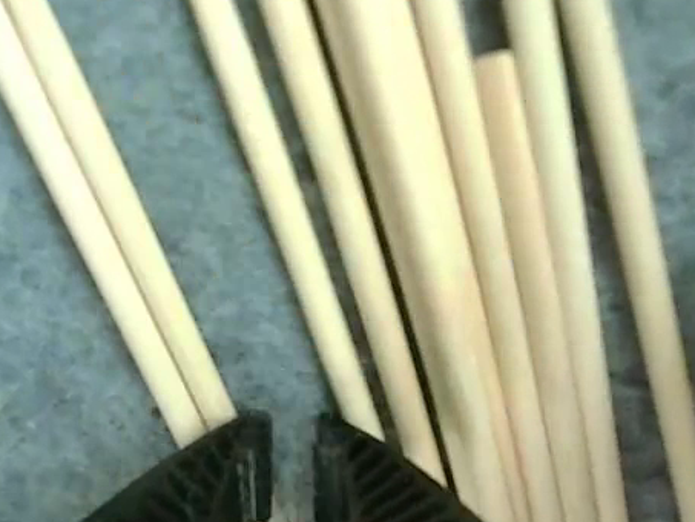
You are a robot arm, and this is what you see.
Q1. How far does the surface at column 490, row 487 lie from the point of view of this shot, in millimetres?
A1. around 115 mm

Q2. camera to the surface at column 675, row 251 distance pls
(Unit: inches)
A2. around 4.3 in

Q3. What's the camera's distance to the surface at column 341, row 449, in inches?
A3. around 4.2 in

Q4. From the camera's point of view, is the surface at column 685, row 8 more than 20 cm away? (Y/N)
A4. N

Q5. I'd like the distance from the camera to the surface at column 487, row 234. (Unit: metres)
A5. around 0.103 m

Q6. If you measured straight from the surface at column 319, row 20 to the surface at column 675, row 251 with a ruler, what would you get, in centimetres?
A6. around 6.4 cm

